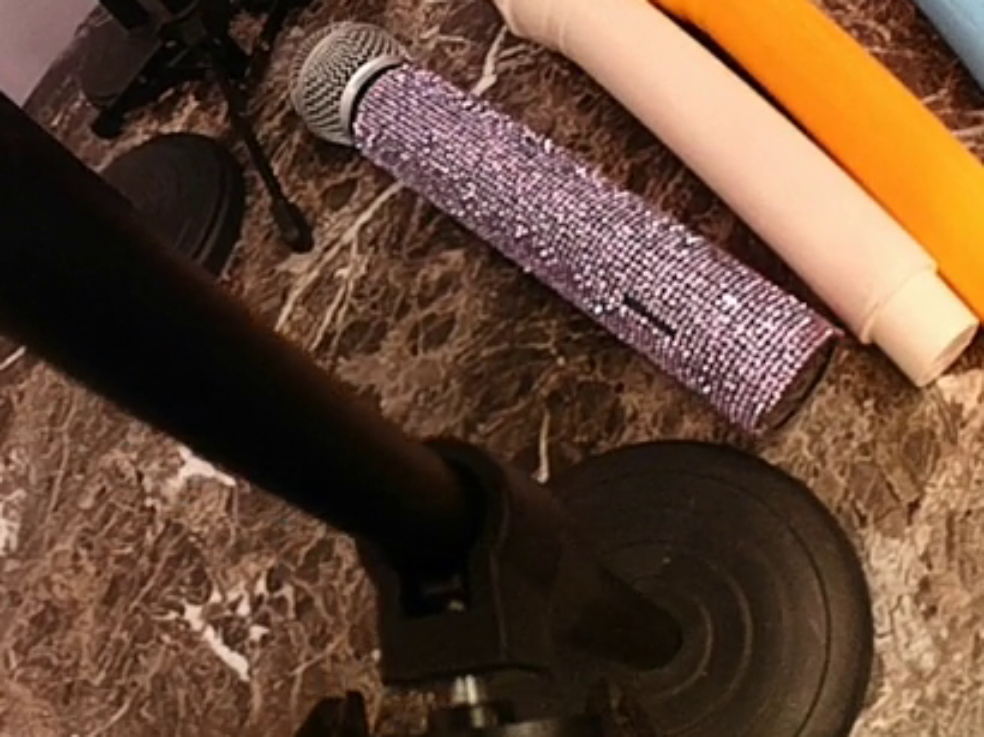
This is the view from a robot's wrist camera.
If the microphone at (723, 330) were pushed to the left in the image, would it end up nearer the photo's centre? yes
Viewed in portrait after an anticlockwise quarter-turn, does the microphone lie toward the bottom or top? top
